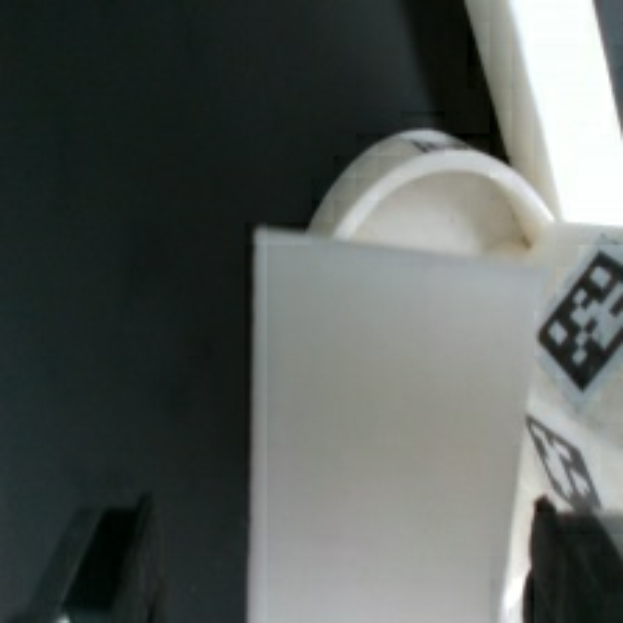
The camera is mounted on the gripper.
Tell which is farther away: the tag at (585,312) or the spot at pixel (9,593).
(A) the spot at pixel (9,593)
(B) the tag at (585,312)
Answer: A
What's the 3D distance the tag at (585,312) to the spot at pixel (9,593)?
(A) 448mm
(B) 211mm
Answer: B
How do the spot at pixel (557,360) and the spot at pixel (59,45) compare, which is closer to the camera?
(A) the spot at pixel (557,360)
(B) the spot at pixel (59,45)
Answer: A
Let me know the depth of the spot at pixel (262,204).
(A) 88mm
(B) 155mm
Answer: B
If I drew a straight line from the spot at pixel (198,357) to the spot at pixel (223,31), how long would it be?
(A) 96mm
(B) 66mm
Answer: B
how about the spot at pixel (582,279), is it farther than 87mm from the camera
(A) No
(B) Yes
Answer: B
Let me check the distance from the spot at pixel (557,360) to the spot at pixel (262,204).
(A) 95mm
(B) 59mm
Answer: A
